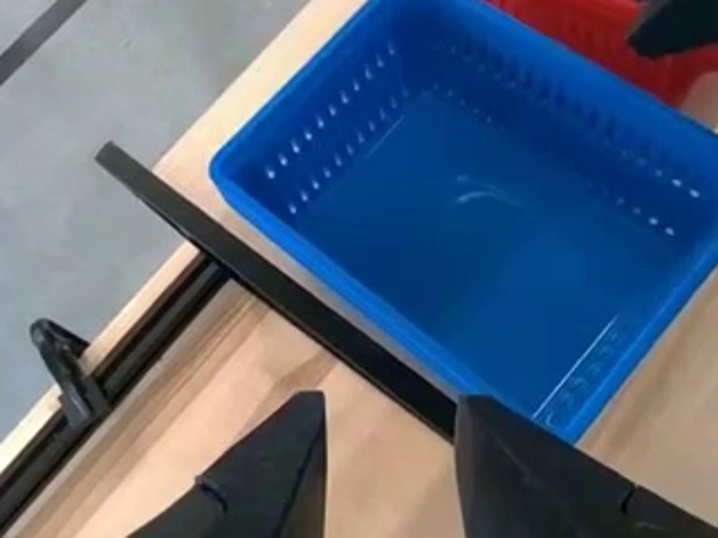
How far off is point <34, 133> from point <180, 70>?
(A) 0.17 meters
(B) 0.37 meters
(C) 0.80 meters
(B) 0.37 meters
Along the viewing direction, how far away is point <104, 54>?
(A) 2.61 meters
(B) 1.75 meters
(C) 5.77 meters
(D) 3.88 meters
(B) 1.75 meters
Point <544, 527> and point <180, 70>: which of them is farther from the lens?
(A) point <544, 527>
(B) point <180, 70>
(B) point <180, 70>
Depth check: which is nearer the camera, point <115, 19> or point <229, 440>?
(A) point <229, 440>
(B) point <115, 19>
(A) point <229, 440>
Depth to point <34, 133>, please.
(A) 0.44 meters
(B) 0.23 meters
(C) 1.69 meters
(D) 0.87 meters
(C) 1.69 meters
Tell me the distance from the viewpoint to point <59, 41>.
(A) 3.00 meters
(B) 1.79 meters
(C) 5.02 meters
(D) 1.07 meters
(B) 1.79 meters
